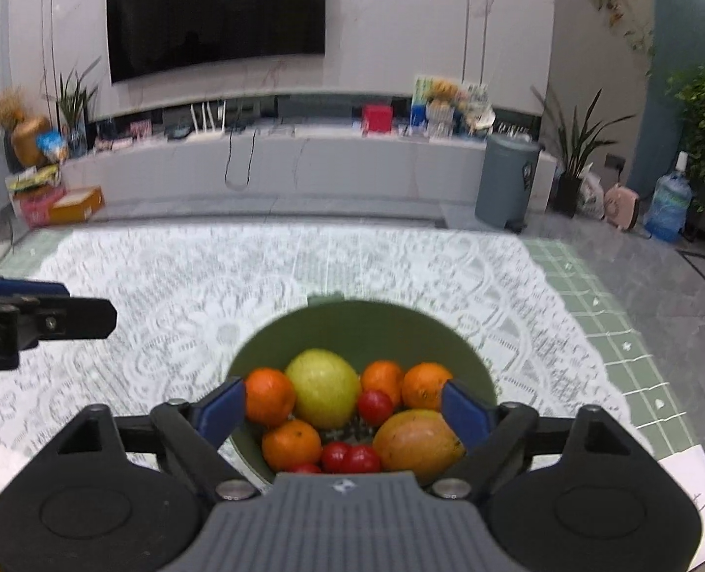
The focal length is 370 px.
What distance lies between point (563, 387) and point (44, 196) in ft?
8.164

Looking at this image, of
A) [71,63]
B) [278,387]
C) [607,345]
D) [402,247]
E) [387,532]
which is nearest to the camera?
[387,532]

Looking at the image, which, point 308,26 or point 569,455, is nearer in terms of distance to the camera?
point 569,455

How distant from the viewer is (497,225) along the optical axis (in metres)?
1.611

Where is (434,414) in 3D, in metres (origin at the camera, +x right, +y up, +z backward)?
(0.062, -0.096, -0.260)

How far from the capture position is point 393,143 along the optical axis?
1.627 metres

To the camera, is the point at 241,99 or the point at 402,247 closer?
the point at 402,247

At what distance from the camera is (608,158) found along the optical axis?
71.90 inches

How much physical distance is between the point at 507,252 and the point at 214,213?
4.685 ft

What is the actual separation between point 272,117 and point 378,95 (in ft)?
1.912

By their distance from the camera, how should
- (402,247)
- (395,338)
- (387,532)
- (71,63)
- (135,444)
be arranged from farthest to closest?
(71,63) → (402,247) → (395,338) → (135,444) → (387,532)

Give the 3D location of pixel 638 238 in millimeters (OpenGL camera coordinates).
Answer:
(1677, 289, -1665)

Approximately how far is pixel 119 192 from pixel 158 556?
221.7 cm

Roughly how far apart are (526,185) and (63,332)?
168.5cm

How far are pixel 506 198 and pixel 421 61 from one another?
82.4 cm

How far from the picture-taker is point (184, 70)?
1.585 meters

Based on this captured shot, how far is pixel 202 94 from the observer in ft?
5.534

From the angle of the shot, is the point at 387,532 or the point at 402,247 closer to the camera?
the point at 387,532

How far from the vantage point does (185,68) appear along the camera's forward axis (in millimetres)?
1549

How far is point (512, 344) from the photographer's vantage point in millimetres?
401

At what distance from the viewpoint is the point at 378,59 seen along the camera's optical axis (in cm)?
160.4

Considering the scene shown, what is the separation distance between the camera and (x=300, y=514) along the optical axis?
47 millimetres

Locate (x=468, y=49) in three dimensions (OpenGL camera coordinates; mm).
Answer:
(602, 1219, -1547)
